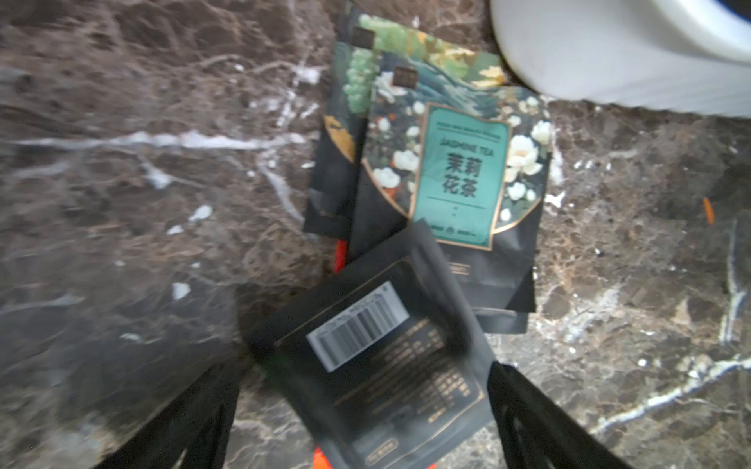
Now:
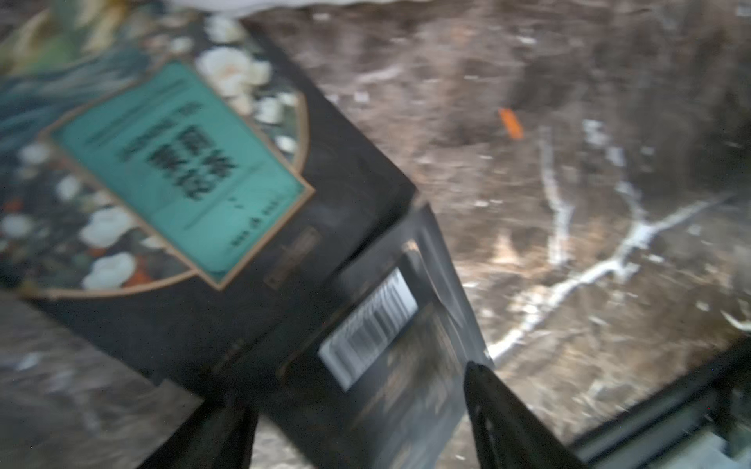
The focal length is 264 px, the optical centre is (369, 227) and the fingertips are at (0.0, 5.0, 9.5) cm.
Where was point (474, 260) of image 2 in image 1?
[656, 313]
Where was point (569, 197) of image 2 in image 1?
[742, 284]
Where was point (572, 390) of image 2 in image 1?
out of view
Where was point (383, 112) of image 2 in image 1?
[619, 180]
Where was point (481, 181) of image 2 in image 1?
[675, 249]
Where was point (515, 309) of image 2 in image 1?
[681, 369]
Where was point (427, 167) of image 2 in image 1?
[639, 228]
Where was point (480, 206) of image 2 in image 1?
[670, 269]
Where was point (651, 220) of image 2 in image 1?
out of view
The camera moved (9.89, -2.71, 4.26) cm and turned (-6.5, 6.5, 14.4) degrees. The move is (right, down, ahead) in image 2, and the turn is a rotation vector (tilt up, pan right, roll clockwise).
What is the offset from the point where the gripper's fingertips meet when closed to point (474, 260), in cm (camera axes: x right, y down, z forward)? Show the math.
Same point in image 1: (656, 313)
Lens distortion: small
Corrected for the turn = (656, 313) rotated by (6.5, -6.5, -14.4) degrees = (601, 213)
Parallax in x = 601 − 474 = 127 px
Pixels from centre = 601 − 369 = 232 px
Depth = (focal length × move right − pixels from centre × move ahead) / parallax = (264 × 9.89 − 232 × 4.26) / 127 = (2610.96 − 988.32) / 127 = 1622.64 / 127 = 12.8 cm
Right of the camera = (x − centre x) × depth / focal length = (474 − 369) × 12.8 / 264 = 5.1 cm
Down from the camera = (y − centre y) × depth / focal length = (260 − 227) × 12.8 / 264 = 1.6 cm
From the fingertips = (right, down, depth) − fingertips = (5.1, 1.6, 12.8) − (0.0, 5.0, 9.5) = (5.1, -3.4, 3.3) cm
If I closed now, would that point be between the fingertips? no
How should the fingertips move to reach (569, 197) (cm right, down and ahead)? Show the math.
Same point in image 1: (742, 284)
Lens distortion: small
Corrected for the turn = (742, 284) rotated by (6.5, -6.5, -14.4) degrees = (664, 170)
Parallax in x = 664 − 569 = 95 px
Pixels from centre = 664 − 369 = 295 px
Depth = (focal length × move right − pixels from centre × move ahead) / parallax = (264 × 9.89 − 295 × 4.26) / 95 = (2610.96 − 1256.7) / 95 = 1354.26 / 95 = 14.3 cm
Right of the camera = (x − centre x) × depth / focal length = (569 − 369) × 14.3 / 264 = 10.8 cm
Down from the camera = (y − centre y) × depth / focal length = (197 − 227) × 14.3 / 264 = -1.6 cm
From the fingertips = (right, down, depth) − fingertips = (10.8, -1.6, 14.3) − (0.0, 5.0, 9.5) = (10.8, -6.6, 4.8) cm
If I closed now, would that point be between the fingertips? no
